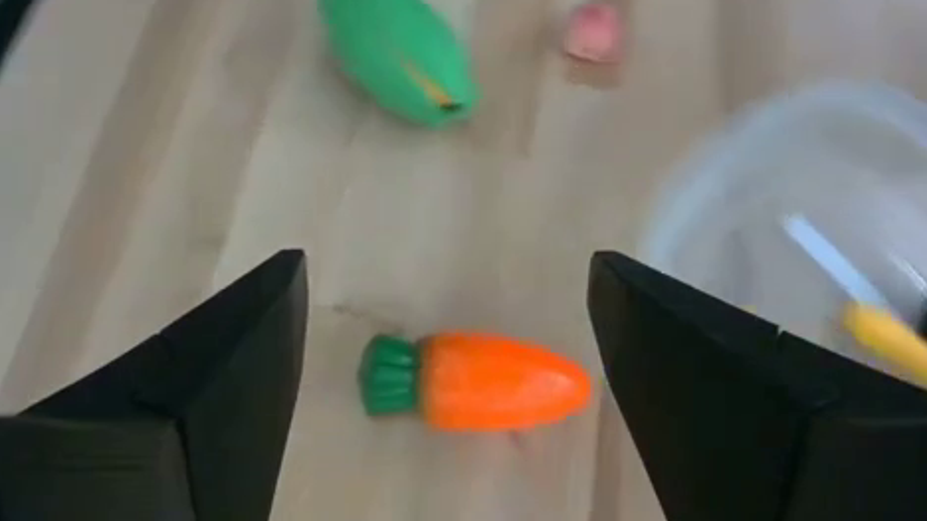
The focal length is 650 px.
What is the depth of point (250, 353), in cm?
7.3
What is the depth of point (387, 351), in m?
0.250
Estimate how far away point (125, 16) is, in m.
0.343
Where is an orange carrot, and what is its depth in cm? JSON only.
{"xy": [484, 381], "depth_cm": 24.4}
